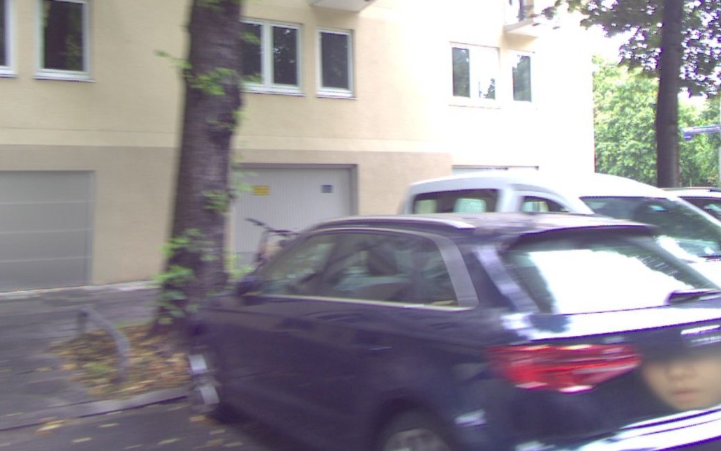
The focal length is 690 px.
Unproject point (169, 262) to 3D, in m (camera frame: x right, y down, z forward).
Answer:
(-1.88, 0.35, 6.70)

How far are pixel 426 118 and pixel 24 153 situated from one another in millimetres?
8564

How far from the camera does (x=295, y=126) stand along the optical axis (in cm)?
1387

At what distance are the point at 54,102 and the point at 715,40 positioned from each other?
12.6 metres

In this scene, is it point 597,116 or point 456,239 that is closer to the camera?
point 456,239

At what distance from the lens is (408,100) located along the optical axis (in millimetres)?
15456

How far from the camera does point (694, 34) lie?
14.2 meters

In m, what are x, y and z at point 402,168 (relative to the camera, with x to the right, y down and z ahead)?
(0.92, -1.23, 15.43)

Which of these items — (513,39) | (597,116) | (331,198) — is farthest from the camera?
(597,116)

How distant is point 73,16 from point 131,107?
386cm

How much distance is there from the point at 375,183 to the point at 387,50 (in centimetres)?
285

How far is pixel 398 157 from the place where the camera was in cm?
1536

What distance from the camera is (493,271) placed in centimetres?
278

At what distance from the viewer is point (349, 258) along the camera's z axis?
12.5 ft

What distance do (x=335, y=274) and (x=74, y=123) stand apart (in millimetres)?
9384

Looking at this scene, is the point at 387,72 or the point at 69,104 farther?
the point at 387,72

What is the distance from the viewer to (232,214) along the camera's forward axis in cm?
1335

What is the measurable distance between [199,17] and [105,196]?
607 cm

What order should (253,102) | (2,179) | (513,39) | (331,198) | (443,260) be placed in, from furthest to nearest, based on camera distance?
1. (513,39)
2. (331,198)
3. (253,102)
4. (2,179)
5. (443,260)

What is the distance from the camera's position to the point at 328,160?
47.5 feet

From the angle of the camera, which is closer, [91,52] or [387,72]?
[91,52]

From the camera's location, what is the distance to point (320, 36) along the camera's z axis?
16.3 metres

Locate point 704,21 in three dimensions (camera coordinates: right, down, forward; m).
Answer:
(6.86, -3.92, 13.99)
